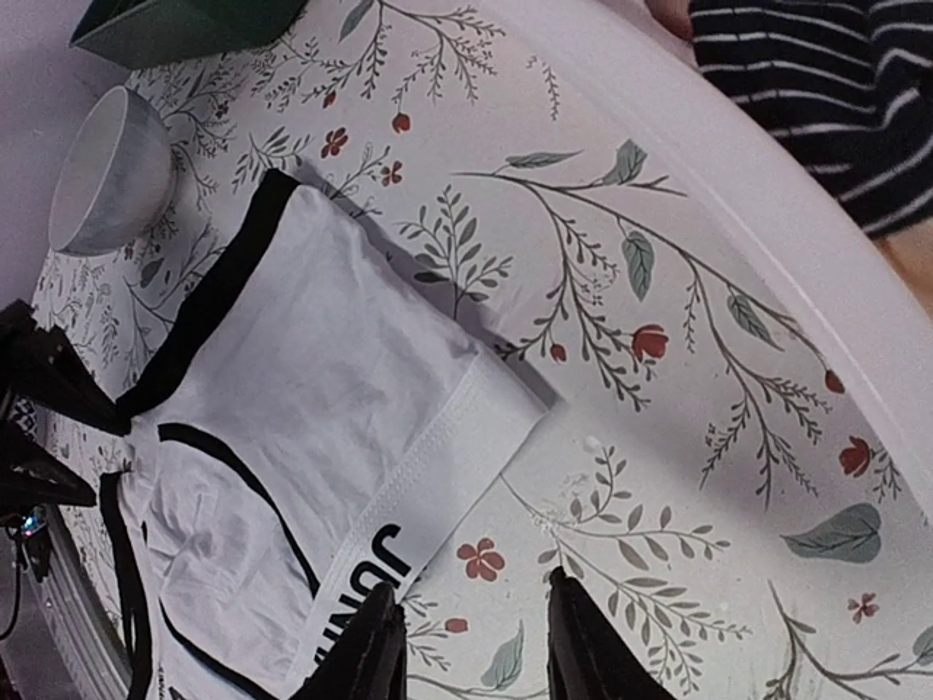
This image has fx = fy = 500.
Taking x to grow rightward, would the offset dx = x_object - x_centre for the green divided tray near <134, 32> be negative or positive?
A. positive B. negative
B. negative
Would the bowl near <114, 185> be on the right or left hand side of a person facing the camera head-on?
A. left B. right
B. right
